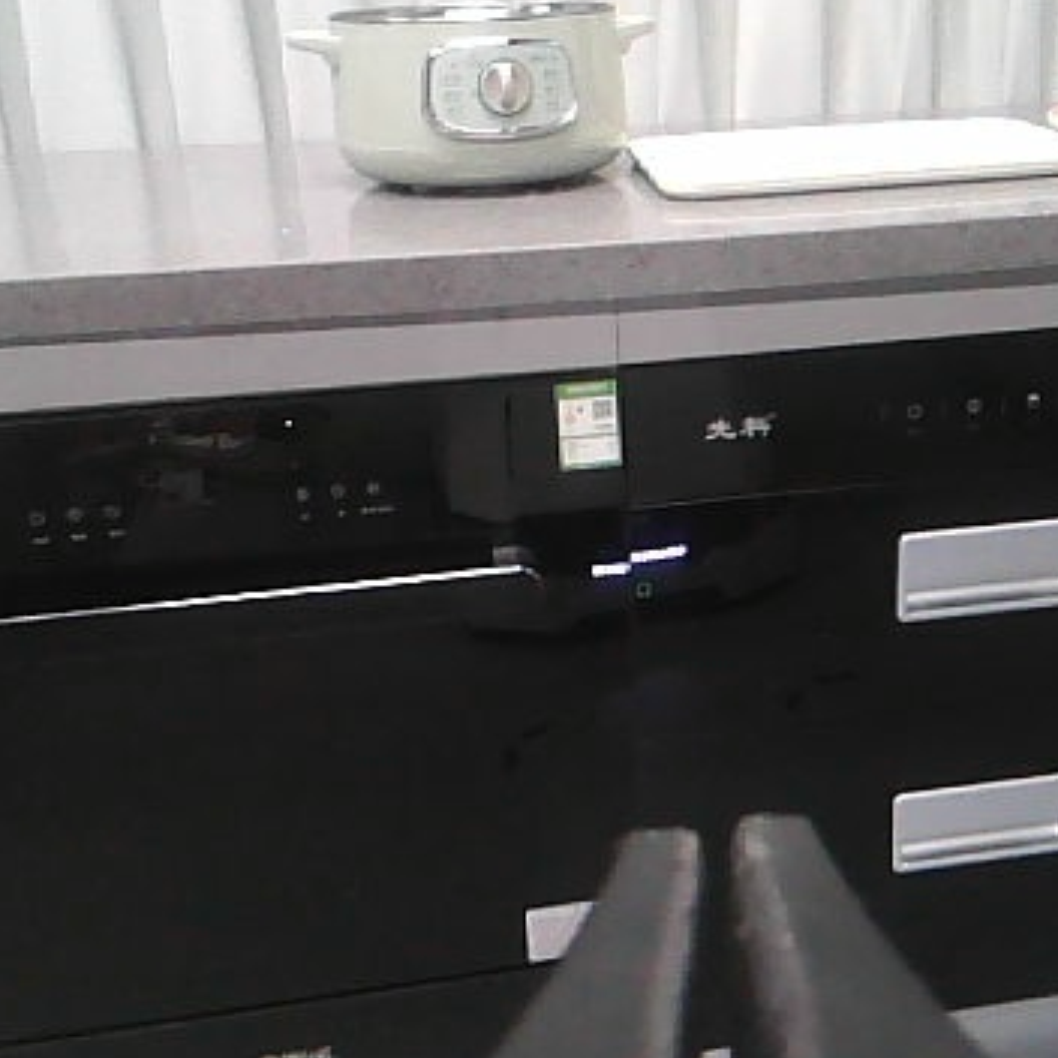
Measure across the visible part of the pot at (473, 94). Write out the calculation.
Actual size ≈ 23.2 cm
Opposite edges: (335, 94), (623, 94)
Size in the image = 623 - 335 = 288 px
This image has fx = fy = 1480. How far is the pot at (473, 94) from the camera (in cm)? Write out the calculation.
Distance = focal length × actual size / size in the image = 1480 × 23.2 / 288 = 119.2 cm
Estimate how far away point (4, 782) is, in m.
1.075
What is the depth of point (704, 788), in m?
1.202
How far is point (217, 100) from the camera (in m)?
1.532
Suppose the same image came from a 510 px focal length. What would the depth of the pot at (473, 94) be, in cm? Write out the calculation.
Distance = focal length × actual size / size in the image = 510 × 23.2 / 288 = 41.1 cm
